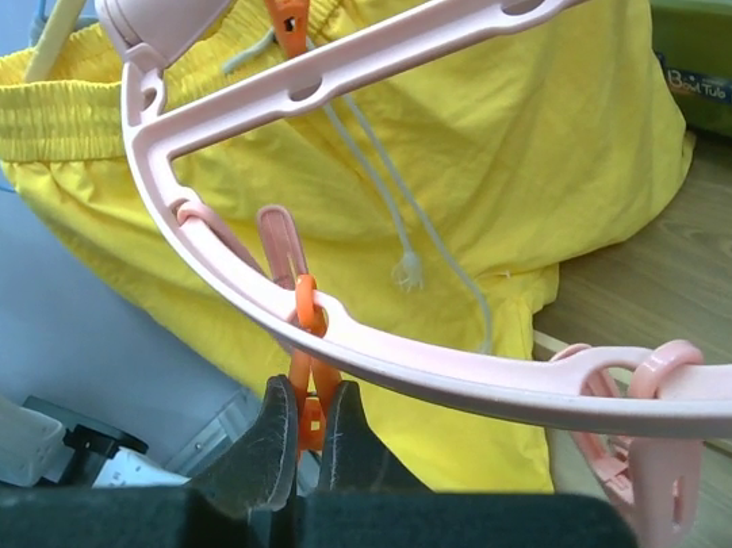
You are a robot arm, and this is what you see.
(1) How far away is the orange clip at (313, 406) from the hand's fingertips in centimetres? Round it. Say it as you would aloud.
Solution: Three centimetres
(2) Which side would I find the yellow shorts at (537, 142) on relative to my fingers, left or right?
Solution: Right
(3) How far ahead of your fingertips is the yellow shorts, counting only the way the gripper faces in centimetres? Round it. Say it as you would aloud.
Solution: Twenty-eight centimetres
